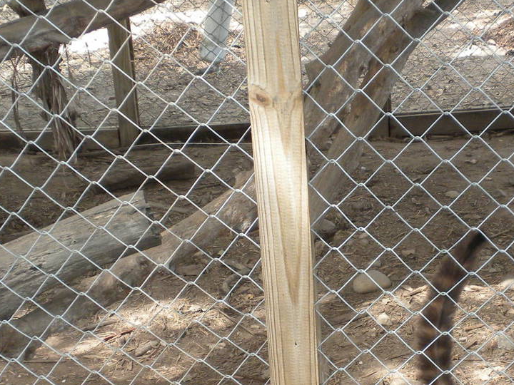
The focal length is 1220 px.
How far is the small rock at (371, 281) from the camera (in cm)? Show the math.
Edge pixels: (351, 286), (389, 279)
True size ≈ 12.1 cm
Apparent size = √((389 - 351)² + (286 - 279)²) = 39 px
Depth = focal length × true size / apparent size = 1220 × 12.1 / 39 = 378.5 cm
